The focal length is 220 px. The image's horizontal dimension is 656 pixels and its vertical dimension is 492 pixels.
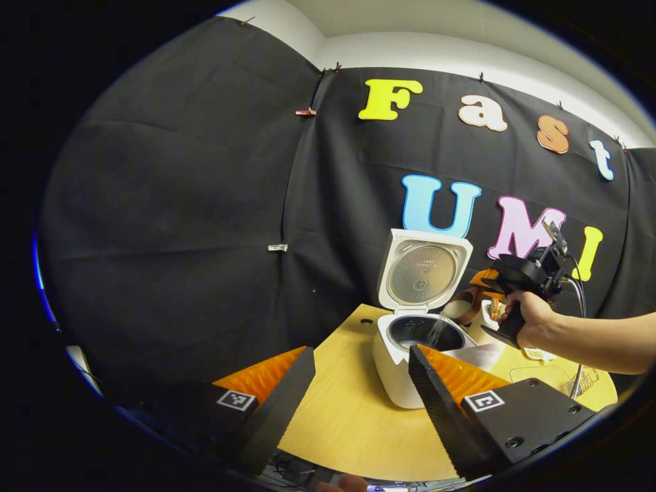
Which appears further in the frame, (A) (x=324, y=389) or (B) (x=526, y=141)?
(B) (x=526, y=141)

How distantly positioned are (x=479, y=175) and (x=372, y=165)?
47.1 cm

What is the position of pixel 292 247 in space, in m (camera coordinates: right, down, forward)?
(-0.172, 0.009, 1.032)

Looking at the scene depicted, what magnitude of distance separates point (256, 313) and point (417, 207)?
0.891 metres

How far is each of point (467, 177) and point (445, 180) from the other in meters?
0.101

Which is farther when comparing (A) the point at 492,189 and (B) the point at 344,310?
(B) the point at 344,310

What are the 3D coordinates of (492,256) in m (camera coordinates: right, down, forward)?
(0.679, 0.047, 0.722)

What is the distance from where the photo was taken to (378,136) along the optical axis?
0.840 metres

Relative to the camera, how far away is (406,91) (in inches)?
29.31

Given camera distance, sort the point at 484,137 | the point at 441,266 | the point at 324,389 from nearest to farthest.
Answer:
the point at 324,389
the point at 441,266
the point at 484,137

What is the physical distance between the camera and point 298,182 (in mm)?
975

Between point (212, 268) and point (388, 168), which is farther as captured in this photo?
point (388, 168)

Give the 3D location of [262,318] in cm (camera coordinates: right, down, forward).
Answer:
(-32.5, 39.2, 97.2)

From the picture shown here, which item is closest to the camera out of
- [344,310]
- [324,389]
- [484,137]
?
[324,389]

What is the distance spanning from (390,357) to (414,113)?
1048mm

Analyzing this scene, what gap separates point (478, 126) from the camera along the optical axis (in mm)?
658

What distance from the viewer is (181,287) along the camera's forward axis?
23.36 inches

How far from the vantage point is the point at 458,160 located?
73.2cm

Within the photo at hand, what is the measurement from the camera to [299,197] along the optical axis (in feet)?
3.247

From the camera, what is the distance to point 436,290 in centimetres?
56.8

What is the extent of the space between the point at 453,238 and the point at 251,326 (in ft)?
2.990

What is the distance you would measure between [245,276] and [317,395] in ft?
1.959

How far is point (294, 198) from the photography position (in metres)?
0.986
